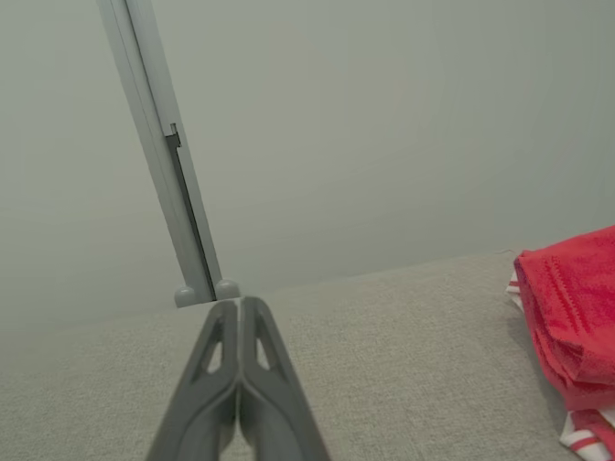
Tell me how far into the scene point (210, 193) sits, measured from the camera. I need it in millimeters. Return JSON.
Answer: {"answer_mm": 674}
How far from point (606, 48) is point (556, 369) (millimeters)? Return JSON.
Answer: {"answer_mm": 586}
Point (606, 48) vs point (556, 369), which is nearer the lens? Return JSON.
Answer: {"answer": "point (556, 369)"}
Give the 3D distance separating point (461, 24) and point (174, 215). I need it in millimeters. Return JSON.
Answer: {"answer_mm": 469}
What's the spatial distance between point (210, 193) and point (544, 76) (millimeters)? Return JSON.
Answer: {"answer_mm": 480}
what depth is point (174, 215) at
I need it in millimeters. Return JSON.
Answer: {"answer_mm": 685}
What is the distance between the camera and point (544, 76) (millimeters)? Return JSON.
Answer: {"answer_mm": 670}
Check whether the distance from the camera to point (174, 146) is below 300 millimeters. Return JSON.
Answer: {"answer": false}
